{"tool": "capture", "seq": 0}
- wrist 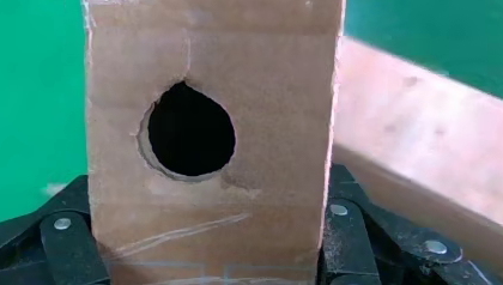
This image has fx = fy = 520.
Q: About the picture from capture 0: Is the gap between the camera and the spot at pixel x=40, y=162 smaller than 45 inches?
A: Yes.
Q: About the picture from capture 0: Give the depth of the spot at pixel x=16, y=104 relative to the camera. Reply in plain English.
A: Roughly 21.8 inches.
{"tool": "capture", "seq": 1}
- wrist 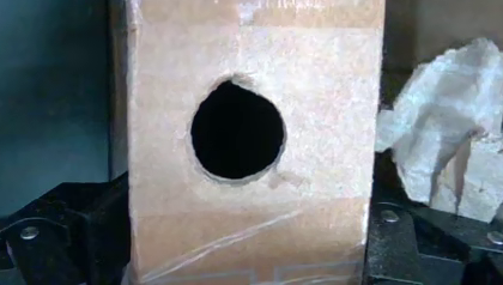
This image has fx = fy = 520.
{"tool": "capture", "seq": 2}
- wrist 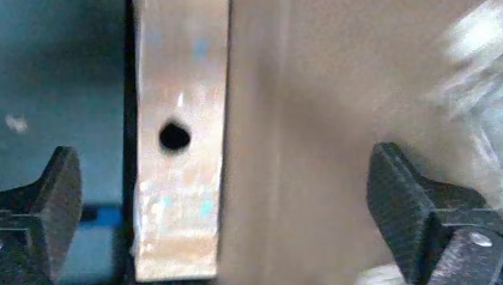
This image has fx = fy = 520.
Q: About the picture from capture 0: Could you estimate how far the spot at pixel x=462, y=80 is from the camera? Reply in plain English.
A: Approximately 23.5 inches.
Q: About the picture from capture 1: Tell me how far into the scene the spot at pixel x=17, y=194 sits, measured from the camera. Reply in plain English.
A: I'd say 10.4 inches.
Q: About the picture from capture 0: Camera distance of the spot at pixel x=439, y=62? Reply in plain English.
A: Looks like 23.5 inches.
